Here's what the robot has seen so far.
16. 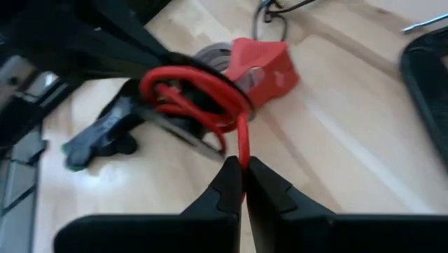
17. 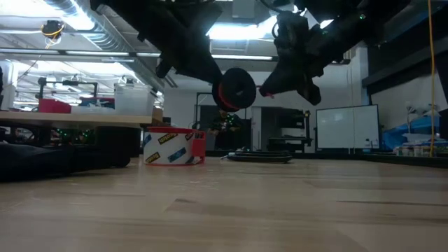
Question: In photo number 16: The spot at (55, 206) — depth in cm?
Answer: About 37.5 cm.

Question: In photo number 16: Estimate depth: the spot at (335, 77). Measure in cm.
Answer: About 23.8 cm.

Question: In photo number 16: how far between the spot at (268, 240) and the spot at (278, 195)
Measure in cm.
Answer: About 1.6 cm.

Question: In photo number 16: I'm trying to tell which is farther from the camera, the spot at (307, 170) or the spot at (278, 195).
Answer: The spot at (307, 170).

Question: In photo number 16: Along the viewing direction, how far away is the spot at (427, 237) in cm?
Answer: About 3.5 cm.

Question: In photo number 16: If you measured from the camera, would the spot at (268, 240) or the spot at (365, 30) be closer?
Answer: The spot at (268, 240).

